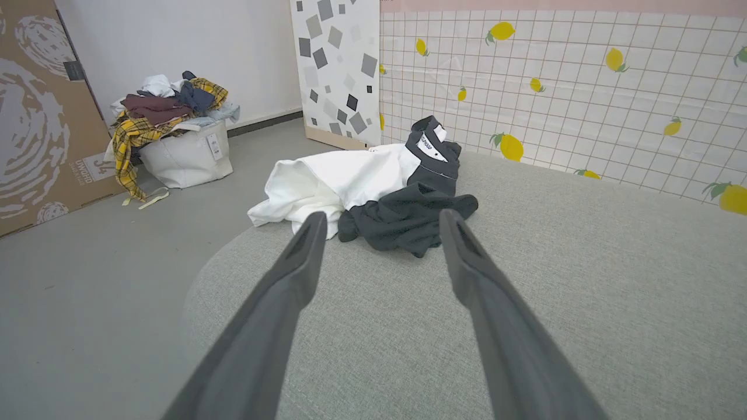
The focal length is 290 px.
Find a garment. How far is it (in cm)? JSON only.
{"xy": [159, 108], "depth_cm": 102.9}
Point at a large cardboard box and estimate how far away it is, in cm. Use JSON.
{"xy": [55, 174], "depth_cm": 101.5}
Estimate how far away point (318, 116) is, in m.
1.497
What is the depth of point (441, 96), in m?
1.043
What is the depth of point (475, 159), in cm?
50.8
